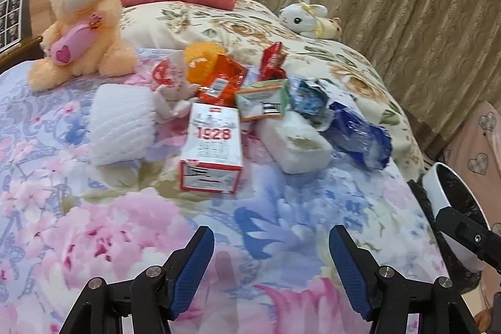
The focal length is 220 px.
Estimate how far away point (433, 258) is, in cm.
18.8
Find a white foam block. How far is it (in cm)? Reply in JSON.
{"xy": [298, 145], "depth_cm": 18.6}
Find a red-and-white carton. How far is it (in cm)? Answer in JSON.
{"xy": [213, 152], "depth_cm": 16.1}
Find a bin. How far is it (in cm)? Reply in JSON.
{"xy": [436, 195], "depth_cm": 23.0}
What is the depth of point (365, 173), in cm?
25.1
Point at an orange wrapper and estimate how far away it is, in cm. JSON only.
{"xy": [223, 78], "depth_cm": 23.3}
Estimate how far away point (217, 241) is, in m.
0.144
